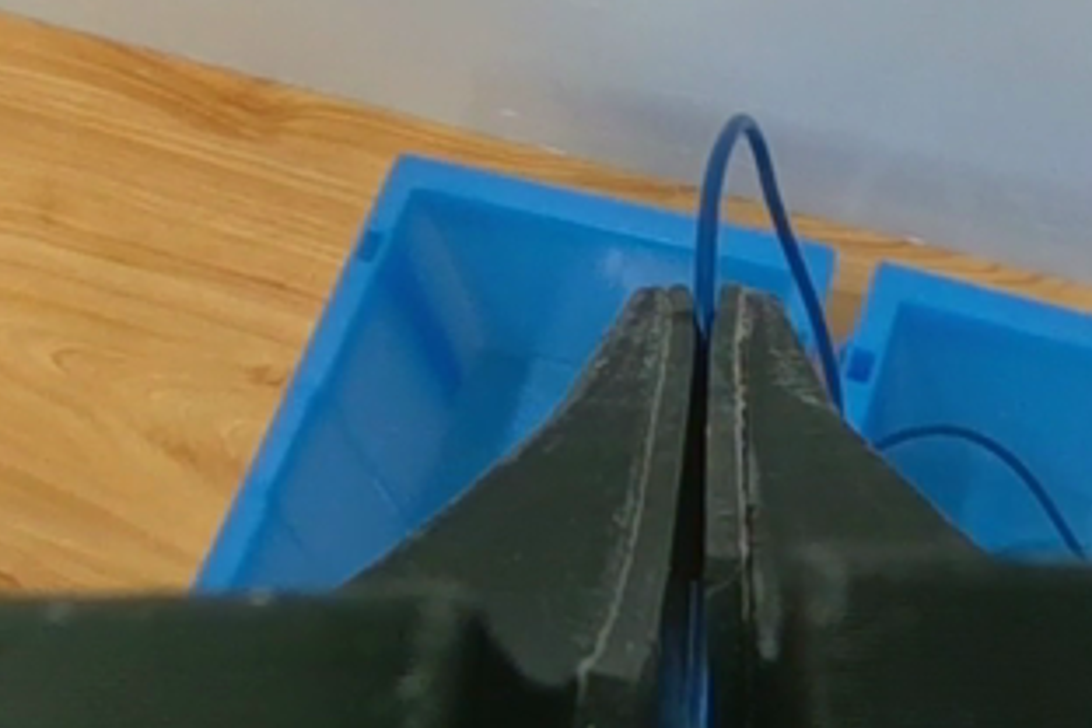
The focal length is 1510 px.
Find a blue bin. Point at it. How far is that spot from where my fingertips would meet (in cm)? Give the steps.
Where the fingertips would meet: at (688, 325), depth ≈ 14.9 cm
Blue bin: at (502, 264), depth ≈ 52.3 cm
Forward = object depth - fingertip depth = 52.3 - 14.9 = 37.4 cm
Right of the fingertips ≈ -6.6 cm
Down from the fingertips ≈ 2.3 cm
Distance = sqrt(forward^2 + right^2 + down^2) = sqrt(37.4^2 + (-6.6)^2 + 2.3^2) = 38.0 cm
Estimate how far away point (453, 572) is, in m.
0.081
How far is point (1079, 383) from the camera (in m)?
0.466
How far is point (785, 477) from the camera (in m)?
0.094
